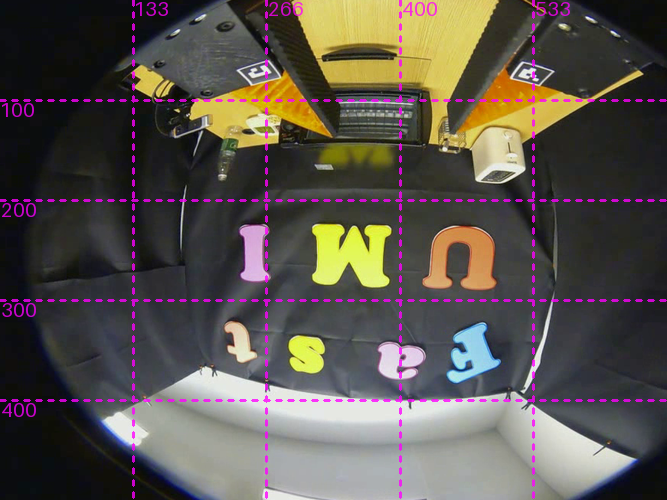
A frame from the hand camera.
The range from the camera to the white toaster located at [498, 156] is 19.5 inches.
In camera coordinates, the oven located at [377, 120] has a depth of 21.1 inches.
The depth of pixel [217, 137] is 39.5 inches.
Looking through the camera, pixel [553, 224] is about 26.5 inches away.
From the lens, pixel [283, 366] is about 43.1 inches away.
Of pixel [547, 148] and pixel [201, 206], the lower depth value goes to pixel [547, 148].
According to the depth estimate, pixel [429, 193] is 33.6 inches from the camera.
